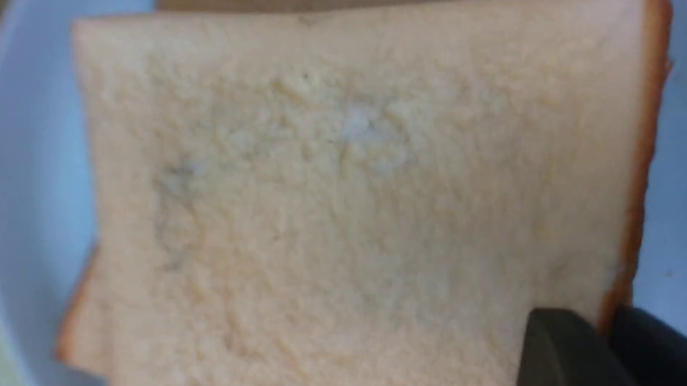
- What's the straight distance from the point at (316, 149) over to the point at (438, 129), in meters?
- About 0.021 meters apart.
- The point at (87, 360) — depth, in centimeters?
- About 14.6 centimeters from the camera.
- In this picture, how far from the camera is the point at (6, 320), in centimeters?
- Around 14.9 centimeters.
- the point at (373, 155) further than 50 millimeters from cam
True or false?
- True.
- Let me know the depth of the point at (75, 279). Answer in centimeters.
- Depth: 15.7 centimeters.
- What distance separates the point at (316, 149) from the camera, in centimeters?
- It's roughly 11.0 centimeters from the lens.
